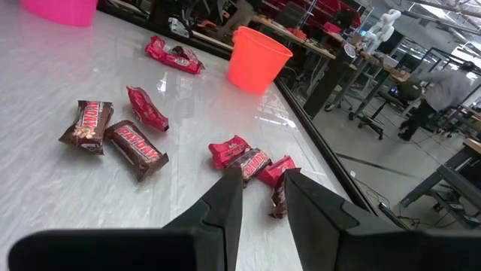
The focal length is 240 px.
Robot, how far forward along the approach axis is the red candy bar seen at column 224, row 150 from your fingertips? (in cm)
20.6

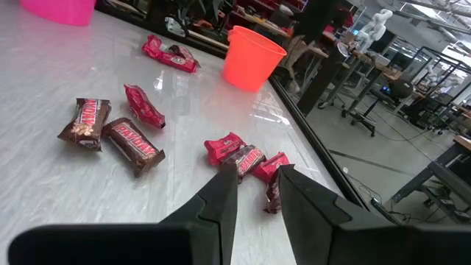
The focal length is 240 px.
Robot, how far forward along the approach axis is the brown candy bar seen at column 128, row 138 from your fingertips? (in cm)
15.5

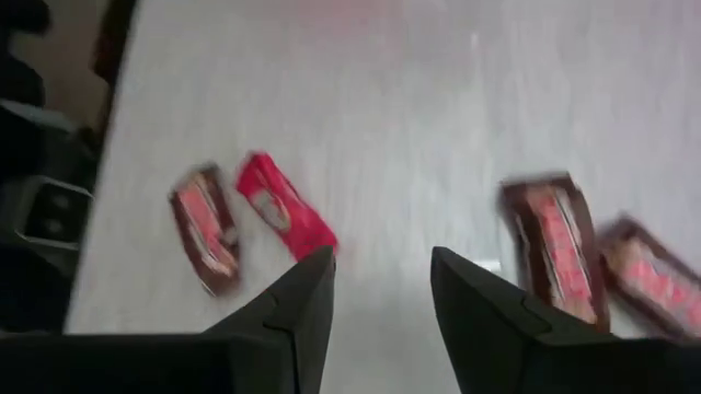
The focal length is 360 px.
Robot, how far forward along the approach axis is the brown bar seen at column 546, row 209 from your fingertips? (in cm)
7.9

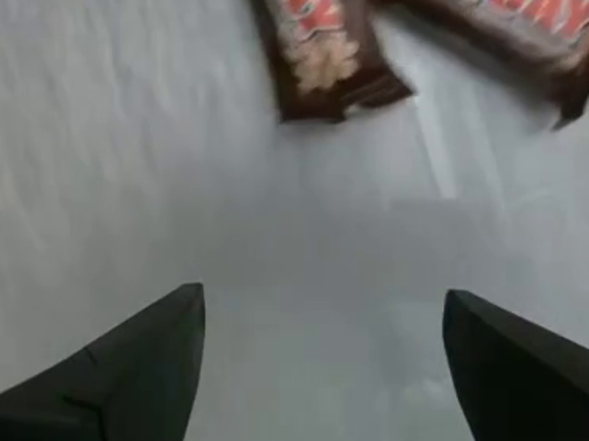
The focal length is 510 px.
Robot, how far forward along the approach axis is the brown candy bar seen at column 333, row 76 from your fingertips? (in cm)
5.3

